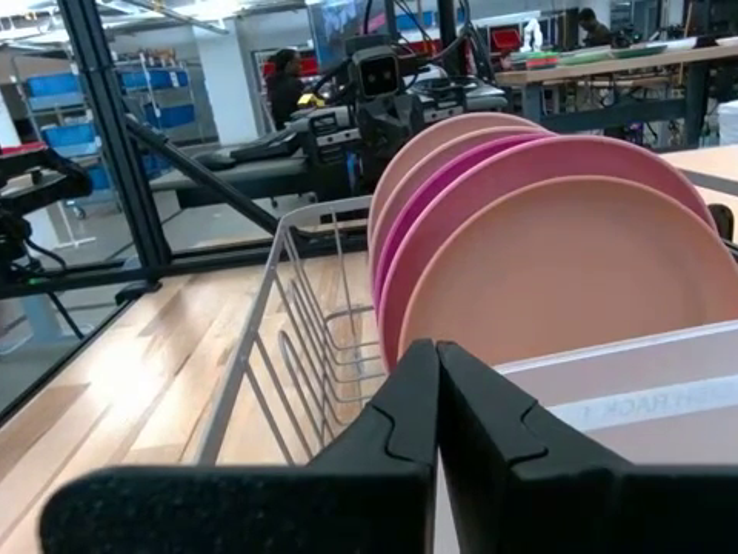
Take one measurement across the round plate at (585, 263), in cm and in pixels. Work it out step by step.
Physical span: about 16.2 cm
Edges: (414, 293), (716, 235)
Span in pixels = sqrt((716 - 414)^2 + (293 - 235)^2) = 308 px
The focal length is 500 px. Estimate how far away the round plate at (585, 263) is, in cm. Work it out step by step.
Depth = focal length * physical span / span in pixels = 500 * 16.2 / 308 = 26.3 cm
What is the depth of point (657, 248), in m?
0.26
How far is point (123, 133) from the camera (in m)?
0.69
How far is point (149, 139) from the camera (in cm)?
71.5
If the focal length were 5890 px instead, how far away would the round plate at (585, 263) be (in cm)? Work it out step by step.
Depth = focal length * physical span / span in pixels = 5890 * 16.2 / 308 = 309.8 cm
